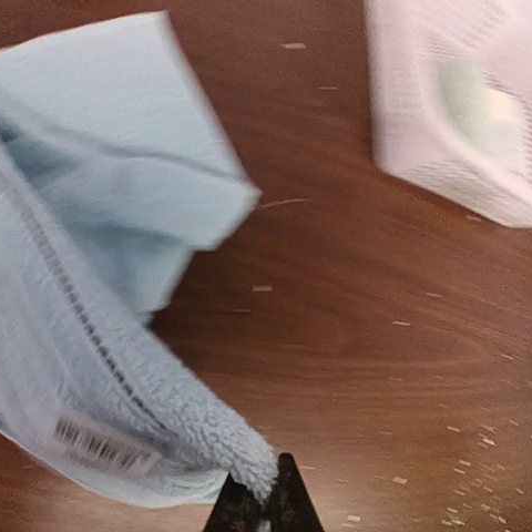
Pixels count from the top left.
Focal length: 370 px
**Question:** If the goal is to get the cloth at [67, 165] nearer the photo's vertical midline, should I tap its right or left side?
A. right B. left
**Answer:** B

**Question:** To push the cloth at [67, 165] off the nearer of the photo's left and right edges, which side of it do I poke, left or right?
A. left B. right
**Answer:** B

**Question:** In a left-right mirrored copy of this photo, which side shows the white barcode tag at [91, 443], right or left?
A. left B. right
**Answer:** B

